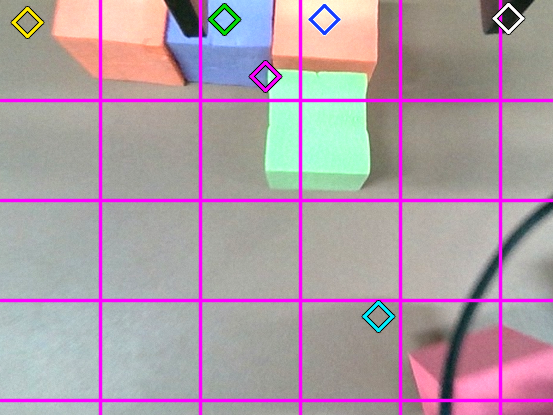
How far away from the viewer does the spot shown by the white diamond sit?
Around 129 millimetres

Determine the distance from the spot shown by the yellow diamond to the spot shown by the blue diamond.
Around 214 millimetres

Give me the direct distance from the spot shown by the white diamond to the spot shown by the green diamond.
Around 181 millimetres

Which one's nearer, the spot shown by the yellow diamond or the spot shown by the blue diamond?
The spot shown by the blue diamond

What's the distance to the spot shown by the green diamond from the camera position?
Around 272 millimetres

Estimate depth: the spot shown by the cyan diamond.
Around 304 millimetres

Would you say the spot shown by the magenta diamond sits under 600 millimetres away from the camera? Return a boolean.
True

